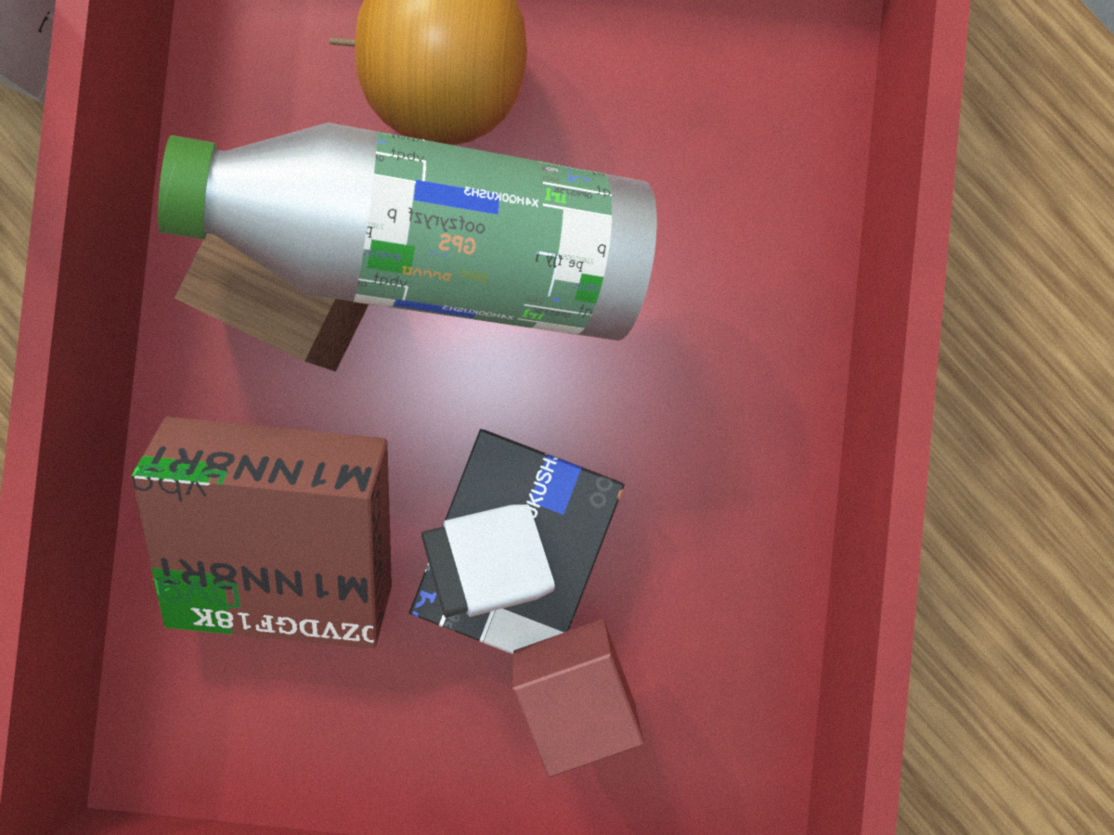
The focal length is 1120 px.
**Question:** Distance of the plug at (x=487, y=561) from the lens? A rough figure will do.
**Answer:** Roughly 39 centimeters

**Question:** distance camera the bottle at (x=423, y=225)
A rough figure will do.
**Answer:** Roughly 34 centimeters

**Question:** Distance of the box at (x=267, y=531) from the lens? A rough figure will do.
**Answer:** Roughly 38 centimeters

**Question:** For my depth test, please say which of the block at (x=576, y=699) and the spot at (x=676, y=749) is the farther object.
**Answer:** The spot at (x=676, y=749)

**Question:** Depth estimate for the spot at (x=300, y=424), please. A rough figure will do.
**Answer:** Roughly 44 centimeters

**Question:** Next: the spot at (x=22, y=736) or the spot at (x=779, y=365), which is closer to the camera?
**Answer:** The spot at (x=22, y=736)

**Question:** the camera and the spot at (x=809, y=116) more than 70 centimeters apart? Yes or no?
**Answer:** No

